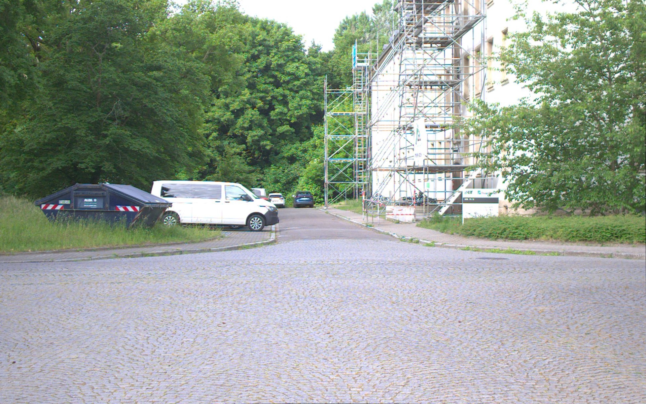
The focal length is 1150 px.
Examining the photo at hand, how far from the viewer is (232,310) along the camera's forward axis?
14241 mm

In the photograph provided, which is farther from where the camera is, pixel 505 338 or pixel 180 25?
pixel 180 25

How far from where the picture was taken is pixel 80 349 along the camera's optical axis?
10.8 metres

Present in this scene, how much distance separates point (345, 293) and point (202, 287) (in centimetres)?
227

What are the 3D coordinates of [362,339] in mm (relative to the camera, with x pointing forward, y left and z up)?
(11593, -417, -1415)

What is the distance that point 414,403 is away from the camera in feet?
26.6

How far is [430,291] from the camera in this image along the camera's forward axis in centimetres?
1686

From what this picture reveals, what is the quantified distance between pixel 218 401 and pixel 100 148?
53049 mm

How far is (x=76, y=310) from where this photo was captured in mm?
14171

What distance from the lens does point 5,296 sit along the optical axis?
16255 mm

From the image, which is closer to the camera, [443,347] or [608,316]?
[443,347]

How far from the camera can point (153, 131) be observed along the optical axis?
6385 cm

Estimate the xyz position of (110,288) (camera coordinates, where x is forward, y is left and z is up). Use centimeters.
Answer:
(1740, 318, -135)

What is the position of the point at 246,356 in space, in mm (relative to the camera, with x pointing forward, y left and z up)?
(10447, 675, -1424)

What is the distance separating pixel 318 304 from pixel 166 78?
46.4 meters

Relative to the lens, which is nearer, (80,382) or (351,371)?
(80,382)

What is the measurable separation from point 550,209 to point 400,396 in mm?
32124

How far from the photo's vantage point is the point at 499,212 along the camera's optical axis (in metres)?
39.6

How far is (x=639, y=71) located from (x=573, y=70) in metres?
2.70

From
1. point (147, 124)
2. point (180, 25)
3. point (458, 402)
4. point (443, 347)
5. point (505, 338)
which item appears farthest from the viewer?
point (180, 25)

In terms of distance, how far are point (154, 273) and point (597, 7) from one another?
79.8 feet

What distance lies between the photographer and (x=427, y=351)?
1080 centimetres

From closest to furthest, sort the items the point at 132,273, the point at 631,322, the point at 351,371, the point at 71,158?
1. the point at 351,371
2. the point at 631,322
3. the point at 132,273
4. the point at 71,158
